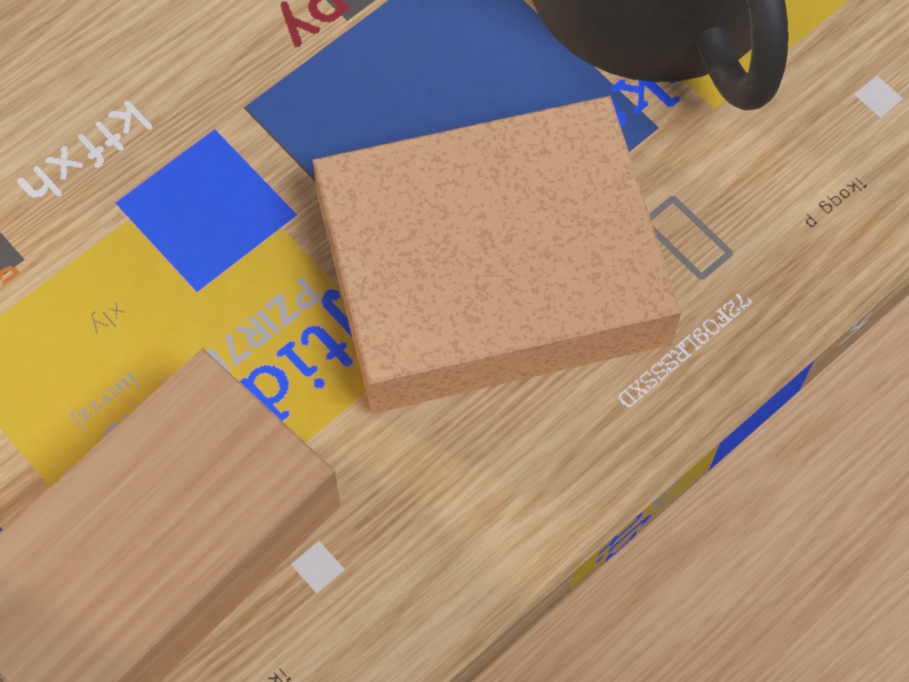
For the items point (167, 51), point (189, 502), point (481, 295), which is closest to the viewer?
point (189, 502)

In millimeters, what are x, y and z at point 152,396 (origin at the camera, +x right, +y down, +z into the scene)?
(-81, 15, 504)

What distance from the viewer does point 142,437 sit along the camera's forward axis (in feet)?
1.639

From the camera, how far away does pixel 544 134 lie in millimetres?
546

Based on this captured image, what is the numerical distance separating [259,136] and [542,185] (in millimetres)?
93

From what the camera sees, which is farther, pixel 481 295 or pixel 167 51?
pixel 167 51

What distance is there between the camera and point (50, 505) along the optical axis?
0.492 meters

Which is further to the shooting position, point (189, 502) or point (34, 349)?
point (34, 349)

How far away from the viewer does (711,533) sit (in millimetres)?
1450

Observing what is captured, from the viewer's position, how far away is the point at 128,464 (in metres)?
0.496

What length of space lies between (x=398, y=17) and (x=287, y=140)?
0.056 meters

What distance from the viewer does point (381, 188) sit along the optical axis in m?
0.538

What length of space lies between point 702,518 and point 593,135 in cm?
94.3

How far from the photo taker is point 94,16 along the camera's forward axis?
58.9 centimetres

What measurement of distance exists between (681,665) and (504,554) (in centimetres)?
92.1

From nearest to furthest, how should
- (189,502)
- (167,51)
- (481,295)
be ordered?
(189,502) < (481,295) < (167,51)

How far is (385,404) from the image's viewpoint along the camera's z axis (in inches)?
20.96

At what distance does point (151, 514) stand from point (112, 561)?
1.6cm

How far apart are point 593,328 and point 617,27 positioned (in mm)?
98

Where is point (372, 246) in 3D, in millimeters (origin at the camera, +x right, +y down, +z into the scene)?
(-23, -27, 531)

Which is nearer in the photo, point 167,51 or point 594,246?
point 594,246

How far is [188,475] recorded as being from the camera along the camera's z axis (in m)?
0.495

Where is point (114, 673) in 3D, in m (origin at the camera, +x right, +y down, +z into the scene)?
(-0.086, 0.084, 0.474)
